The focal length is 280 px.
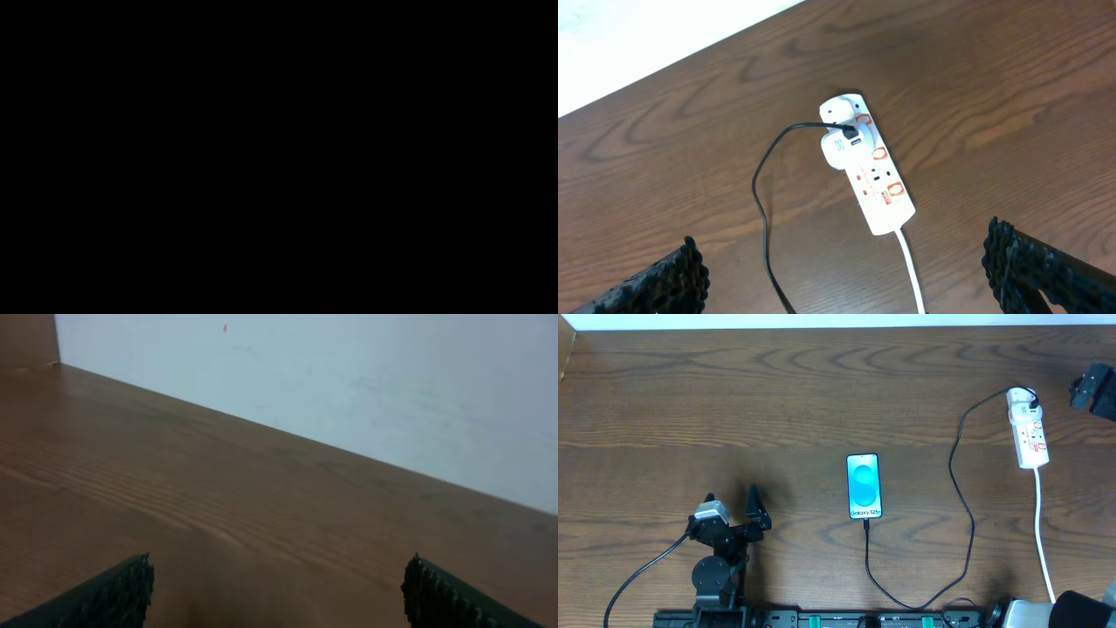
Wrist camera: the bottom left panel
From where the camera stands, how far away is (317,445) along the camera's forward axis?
0.605 m

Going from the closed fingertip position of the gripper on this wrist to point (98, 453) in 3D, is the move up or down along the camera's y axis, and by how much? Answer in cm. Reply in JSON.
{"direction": "up", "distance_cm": 5.8}

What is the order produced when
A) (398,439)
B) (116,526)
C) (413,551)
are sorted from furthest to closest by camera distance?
(398,439)
(413,551)
(116,526)

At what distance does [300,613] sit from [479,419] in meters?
0.528

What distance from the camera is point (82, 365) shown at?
612 millimetres

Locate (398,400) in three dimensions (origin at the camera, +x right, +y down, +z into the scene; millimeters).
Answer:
(233, -139, 559)

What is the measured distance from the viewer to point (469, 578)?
37.2 centimetres

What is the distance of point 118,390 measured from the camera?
578 mm

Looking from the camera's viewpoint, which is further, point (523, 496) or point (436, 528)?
point (523, 496)

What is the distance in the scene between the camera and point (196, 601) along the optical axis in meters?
0.252

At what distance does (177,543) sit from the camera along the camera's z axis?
0.980 feet

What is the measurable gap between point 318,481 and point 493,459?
40.2 cm

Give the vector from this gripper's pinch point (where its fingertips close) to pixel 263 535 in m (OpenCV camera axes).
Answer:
(-0.021, 0.043, 0.245)

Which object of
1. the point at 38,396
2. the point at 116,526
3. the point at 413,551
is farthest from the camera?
the point at 38,396

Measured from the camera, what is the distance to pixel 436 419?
0.567m

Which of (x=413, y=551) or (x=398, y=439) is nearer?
(x=413, y=551)

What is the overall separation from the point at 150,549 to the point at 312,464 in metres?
0.320

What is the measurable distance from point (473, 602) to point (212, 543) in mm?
279

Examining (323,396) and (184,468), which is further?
(323,396)

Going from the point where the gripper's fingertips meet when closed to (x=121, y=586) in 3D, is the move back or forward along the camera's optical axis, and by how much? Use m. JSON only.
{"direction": "back", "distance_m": 0.017}

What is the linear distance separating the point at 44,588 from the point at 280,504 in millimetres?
263

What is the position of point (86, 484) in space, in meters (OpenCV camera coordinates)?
(-0.231, 0.016, 0.334)

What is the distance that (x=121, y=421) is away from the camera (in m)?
0.477

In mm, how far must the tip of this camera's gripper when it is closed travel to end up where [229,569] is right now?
211

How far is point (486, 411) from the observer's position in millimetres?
547

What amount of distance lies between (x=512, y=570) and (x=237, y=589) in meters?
0.407

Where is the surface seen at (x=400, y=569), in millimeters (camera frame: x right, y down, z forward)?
(150, 123, 353)
